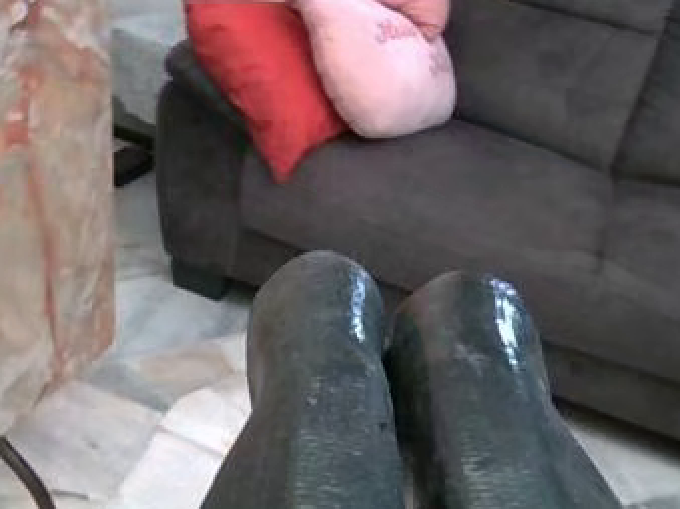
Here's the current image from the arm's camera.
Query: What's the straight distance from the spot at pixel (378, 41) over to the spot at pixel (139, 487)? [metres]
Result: 0.934
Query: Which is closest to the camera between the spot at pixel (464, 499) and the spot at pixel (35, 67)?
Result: spot at pixel (464, 499)
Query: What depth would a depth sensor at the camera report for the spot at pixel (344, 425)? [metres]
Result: 0.067
